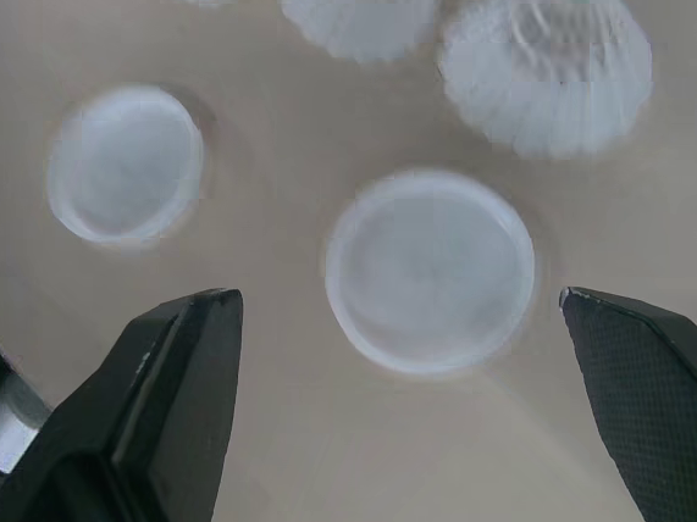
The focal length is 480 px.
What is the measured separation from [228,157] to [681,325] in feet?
0.558

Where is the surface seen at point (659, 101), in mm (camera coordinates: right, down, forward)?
(110, -56, 167)

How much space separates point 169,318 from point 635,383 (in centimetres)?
7.4

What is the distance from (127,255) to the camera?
0.197m

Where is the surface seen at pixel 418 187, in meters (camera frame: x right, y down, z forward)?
(0.026, -0.027, 0.177)

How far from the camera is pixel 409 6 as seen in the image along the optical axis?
0.203 metres

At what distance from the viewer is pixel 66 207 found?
209 millimetres

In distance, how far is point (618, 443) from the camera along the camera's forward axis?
0.080m

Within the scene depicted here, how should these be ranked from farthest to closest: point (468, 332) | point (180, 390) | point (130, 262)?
point (130, 262)
point (468, 332)
point (180, 390)

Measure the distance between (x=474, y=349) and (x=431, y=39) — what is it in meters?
0.127

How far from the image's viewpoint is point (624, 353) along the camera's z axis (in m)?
0.079

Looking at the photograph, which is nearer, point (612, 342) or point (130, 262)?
point (612, 342)

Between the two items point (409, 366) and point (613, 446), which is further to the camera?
point (409, 366)

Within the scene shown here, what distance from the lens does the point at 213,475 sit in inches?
2.93

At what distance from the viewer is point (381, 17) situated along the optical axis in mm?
205

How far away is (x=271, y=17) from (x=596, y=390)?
0.203 m

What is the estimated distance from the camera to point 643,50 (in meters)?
0.173

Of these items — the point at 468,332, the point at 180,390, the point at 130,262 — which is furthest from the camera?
the point at 130,262

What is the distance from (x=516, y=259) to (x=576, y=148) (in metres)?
0.049

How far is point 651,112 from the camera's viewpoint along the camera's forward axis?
0.546 ft

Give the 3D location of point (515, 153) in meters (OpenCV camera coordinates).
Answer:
(0.061, -0.039, 0.173)

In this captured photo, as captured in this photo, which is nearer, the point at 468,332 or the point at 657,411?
the point at 657,411
